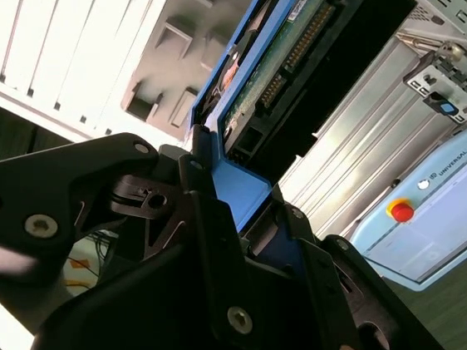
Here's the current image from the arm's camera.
Prompt: To make the red button at (400,209)'s bounding box enclose the disk as well, do you extend it on the left or right side?
Response: left

Prompt: If someone named the wrong side of the disk for the red button at (400,209) from the camera's view, which side would a correction say: left or right?
Response: right

Prompt: Rejecting the object shown lower in the frame, which of the red button at (400,209) or the disk would be chosen?
Response: the disk

Prompt: Sorting the red button at (400,209) and the disk by pixel row counted from the top, smallest first, which ends up first in the list: the disk or the red button at (400,209)?
Response: the disk

